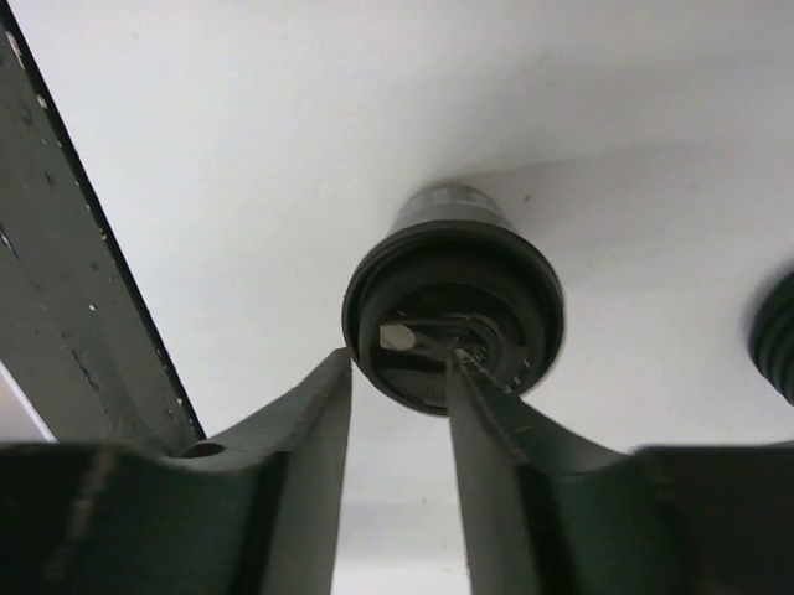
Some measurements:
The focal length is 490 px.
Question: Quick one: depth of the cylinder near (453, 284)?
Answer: 173 mm.

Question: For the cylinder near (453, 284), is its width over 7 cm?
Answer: Yes.

